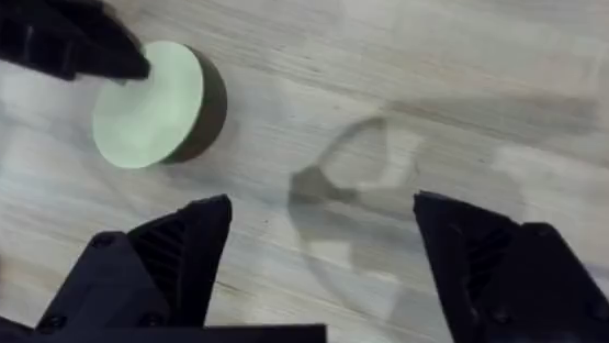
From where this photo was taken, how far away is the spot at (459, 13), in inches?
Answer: 12 inches
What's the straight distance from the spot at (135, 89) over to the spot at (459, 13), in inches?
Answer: 11 inches
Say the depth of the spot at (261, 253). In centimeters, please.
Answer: 37 centimeters
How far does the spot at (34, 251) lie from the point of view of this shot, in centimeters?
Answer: 41 centimeters
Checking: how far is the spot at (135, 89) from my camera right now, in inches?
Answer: 14 inches
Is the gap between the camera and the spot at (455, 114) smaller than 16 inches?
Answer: Yes
